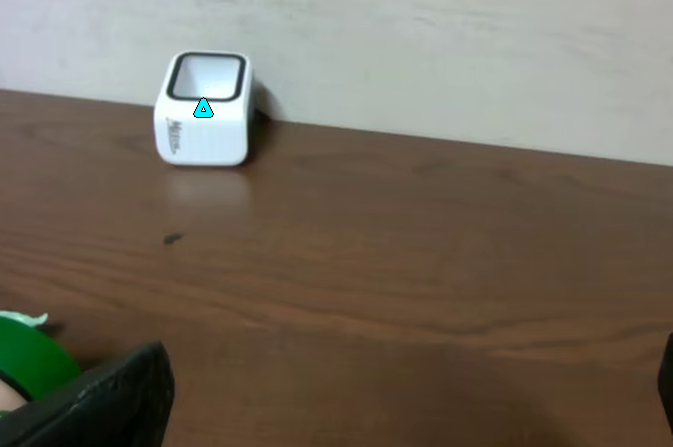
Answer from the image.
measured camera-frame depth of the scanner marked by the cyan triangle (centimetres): 45.8
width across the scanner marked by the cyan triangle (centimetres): 8.8
